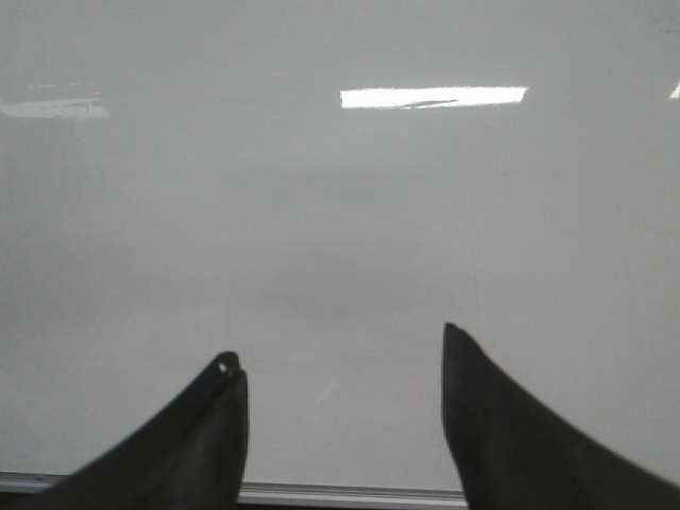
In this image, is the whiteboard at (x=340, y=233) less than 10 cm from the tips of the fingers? No
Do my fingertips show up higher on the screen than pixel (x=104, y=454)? Yes
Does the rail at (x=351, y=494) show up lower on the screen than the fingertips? Yes
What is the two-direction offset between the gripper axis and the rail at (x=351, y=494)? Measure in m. 0.007 m right; 0.256 m down
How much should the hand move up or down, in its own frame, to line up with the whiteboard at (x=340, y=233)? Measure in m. 0.054 m down
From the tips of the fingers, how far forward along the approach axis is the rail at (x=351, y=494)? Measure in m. 0.218 m
